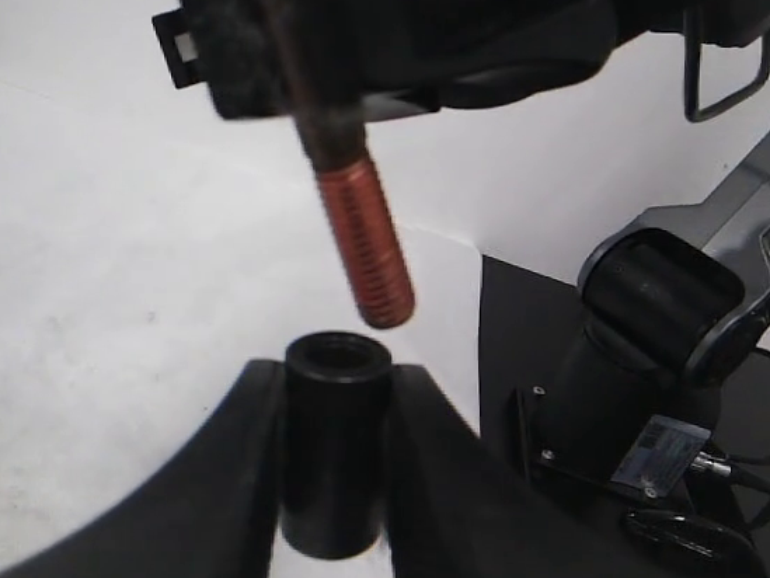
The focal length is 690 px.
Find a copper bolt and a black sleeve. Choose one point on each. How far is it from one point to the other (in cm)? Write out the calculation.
Copper bolt: at (366, 239), depth ~ 10.0 cm
Black sleeve: at (335, 435), depth ~ 10.5 cm
Gap in the image plane ~ 3.0 cm
Depth gap = 10.5 - 10.0 = 0.5 cm
Total distance = sqrt(gap in the image plane**2 + depth gap**2) = sqrt(3.0**2 + 0.5**2) = 3.0 cm
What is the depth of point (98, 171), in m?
0.67
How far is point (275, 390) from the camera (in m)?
0.10
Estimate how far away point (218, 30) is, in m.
0.09
